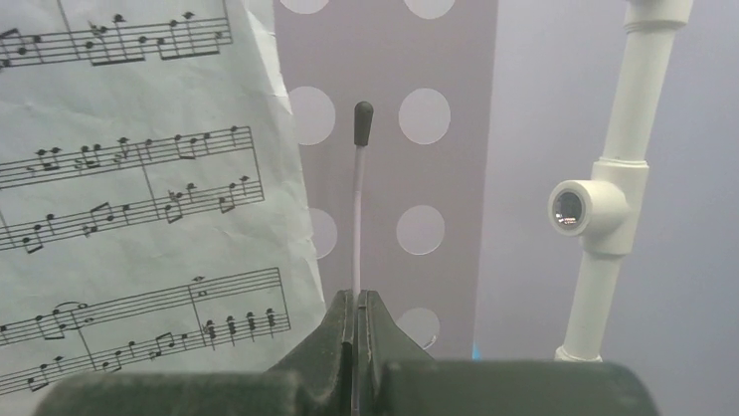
(1) How far apart sideways are the gripper tips and the white page at (x=129, y=254), and in what direction?
Solution: 7.9 centimeters to the left.
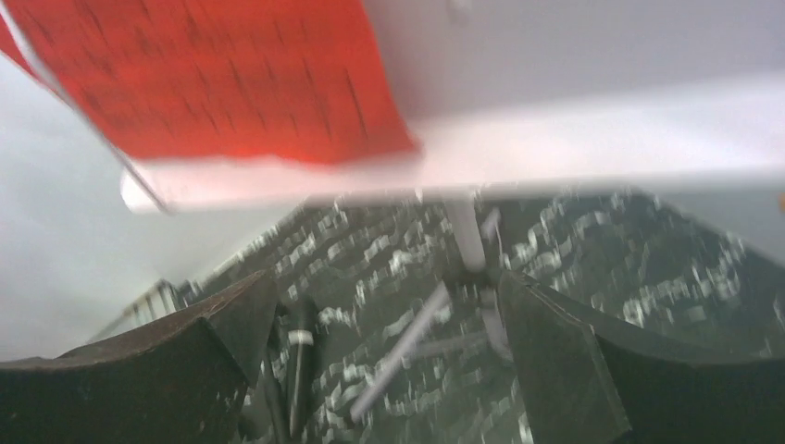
(2) How far apart sideways are the gripper tips and the red page at (x=200, y=78), and in what direction?
Solution: 7.8 centimeters to the left.
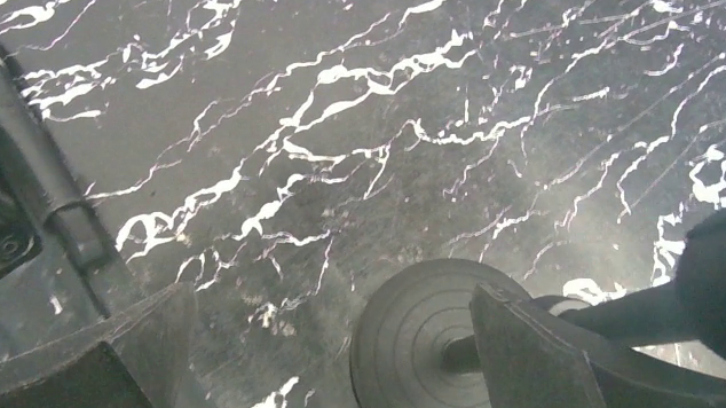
(3) How far apart sideways are the gripper tips and the round-based stand at (x=421, y=390), and in what direction?
Solution: 4.7 centimeters to the right.
